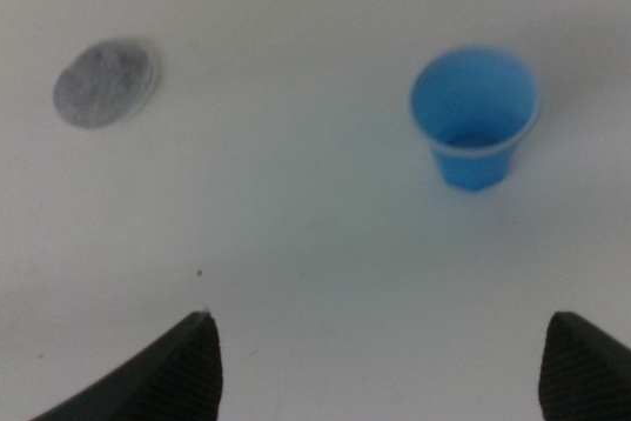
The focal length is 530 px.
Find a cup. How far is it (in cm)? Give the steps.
Position in the image: (476, 92)
Opposite edges: (451, 52), (508, 166)
Apparent span = √((508 − 451)² + (166 − 52)²) = 127 px
Real span ≈ 7.6 cm
Depth = focal length × real span ÷ apparent span = 530 × 7.6 ÷ 127 = 31.7 cm
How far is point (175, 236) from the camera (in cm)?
38.3
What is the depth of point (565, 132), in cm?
35.0
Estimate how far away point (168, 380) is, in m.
0.09
